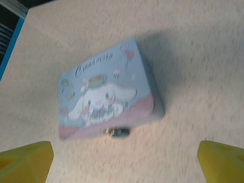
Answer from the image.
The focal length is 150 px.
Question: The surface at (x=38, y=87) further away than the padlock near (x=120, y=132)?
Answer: Yep

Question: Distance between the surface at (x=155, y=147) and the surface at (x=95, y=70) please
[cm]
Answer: Around 16.5 cm

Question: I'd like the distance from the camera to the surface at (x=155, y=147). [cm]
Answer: Around 24.8 cm

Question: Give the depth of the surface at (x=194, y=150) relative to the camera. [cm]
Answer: Around 22.1 cm

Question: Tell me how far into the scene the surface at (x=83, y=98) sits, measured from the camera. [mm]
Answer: Around 250 mm

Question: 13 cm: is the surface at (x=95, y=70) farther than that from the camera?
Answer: Yep

